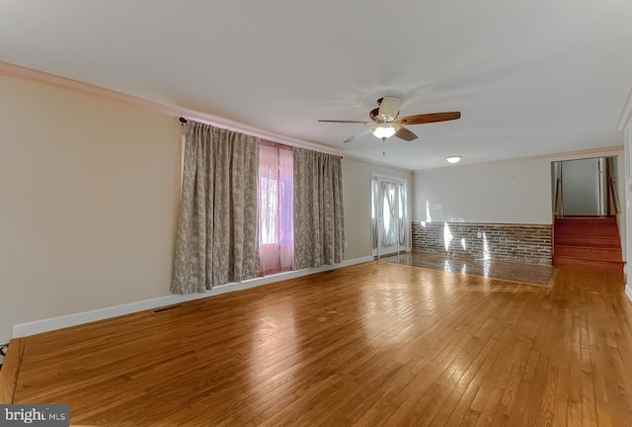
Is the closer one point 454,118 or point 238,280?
point 454,118

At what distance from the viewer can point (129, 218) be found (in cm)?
318

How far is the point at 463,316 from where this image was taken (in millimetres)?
3035

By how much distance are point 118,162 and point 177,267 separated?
1400 mm

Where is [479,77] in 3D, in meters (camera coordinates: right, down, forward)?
(1.58, -1.32, 2.63)

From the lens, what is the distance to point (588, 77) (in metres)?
2.65

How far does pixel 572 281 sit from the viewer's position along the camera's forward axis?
459 cm

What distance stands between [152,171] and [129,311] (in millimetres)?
1679

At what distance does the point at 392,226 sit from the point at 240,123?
505 cm

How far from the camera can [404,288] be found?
4.21 m

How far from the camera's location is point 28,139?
2600 millimetres

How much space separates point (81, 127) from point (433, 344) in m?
4.12

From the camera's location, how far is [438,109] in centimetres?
338

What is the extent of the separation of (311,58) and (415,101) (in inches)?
56.6

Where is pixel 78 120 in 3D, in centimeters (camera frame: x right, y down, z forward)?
(-250, -98, 286)

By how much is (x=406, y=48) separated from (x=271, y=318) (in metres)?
2.92

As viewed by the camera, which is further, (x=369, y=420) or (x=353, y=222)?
(x=353, y=222)

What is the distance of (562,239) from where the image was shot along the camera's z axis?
682cm

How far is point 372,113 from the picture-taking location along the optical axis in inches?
125

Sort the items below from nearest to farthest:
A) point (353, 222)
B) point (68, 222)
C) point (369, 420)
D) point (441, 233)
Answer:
point (369, 420)
point (68, 222)
point (353, 222)
point (441, 233)

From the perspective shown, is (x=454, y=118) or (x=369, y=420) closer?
(x=369, y=420)

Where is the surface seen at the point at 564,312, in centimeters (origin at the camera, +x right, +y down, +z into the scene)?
(288, 115, 314)

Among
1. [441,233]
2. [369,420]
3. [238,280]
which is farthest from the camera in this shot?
[441,233]
